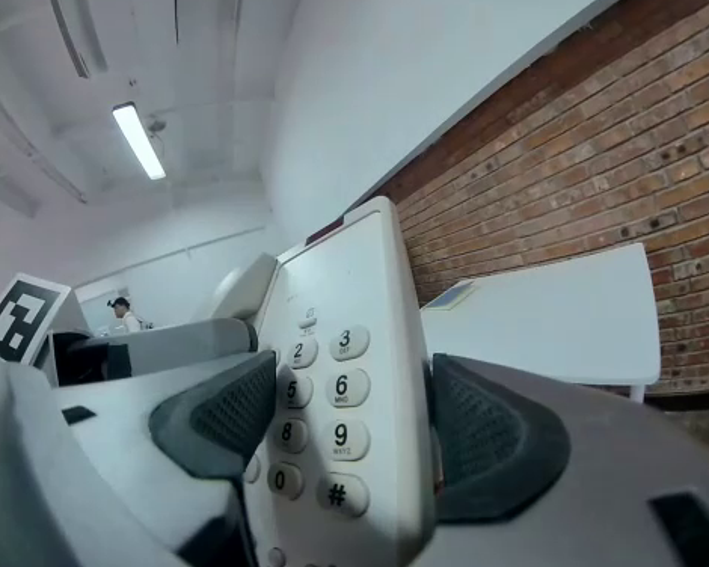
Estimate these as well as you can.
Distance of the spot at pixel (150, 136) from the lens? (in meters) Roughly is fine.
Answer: 1.60
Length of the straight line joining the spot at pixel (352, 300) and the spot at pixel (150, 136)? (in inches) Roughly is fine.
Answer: 120
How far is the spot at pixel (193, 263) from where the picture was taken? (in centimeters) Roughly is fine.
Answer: 292
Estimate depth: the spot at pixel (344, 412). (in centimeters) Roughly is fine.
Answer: 8
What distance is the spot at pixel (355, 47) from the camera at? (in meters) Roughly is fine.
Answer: 0.84
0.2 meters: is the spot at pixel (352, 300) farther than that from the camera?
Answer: no
